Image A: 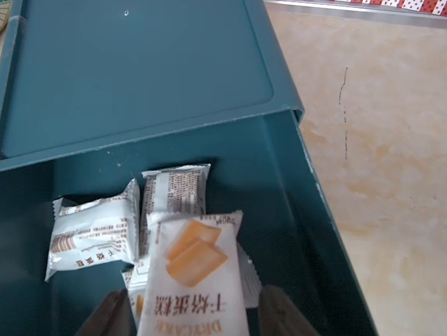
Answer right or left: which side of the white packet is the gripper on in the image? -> right
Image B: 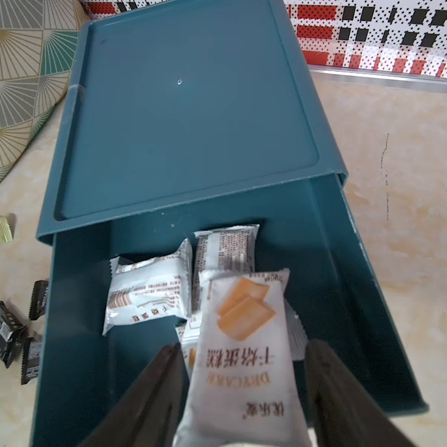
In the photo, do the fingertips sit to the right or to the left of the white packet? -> right
